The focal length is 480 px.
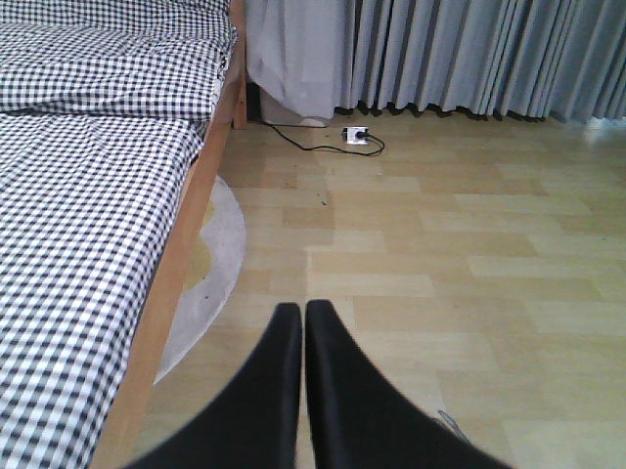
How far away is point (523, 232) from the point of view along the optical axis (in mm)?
1742

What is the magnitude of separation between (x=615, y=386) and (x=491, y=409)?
0.42 m

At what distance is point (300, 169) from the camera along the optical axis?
6.728 feet

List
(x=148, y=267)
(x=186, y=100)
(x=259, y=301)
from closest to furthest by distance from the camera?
(x=148, y=267) < (x=186, y=100) < (x=259, y=301)

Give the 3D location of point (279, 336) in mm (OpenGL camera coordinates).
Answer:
(-5, -25, -98)

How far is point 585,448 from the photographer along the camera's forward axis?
3.241ft

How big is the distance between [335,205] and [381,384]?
69.46 inches

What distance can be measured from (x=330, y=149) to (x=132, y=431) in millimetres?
1636

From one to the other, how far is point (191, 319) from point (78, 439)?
2.453 feet

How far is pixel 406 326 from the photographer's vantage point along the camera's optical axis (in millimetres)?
1356

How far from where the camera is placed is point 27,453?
0.53m

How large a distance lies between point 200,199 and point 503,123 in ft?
6.08

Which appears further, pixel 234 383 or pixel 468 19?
pixel 468 19

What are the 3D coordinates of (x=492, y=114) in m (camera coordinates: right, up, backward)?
(1.011, 0.529, -2.582)

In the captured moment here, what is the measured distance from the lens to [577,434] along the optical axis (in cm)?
101.4

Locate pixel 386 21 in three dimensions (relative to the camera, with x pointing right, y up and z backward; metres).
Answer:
(0.394, 0.897, -2.253)

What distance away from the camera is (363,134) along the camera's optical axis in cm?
228.9

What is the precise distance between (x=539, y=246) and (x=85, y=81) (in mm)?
1498

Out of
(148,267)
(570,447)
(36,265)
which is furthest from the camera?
(570,447)

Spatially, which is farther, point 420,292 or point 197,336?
point 420,292

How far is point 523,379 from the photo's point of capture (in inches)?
48.38

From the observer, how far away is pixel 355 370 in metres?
0.09
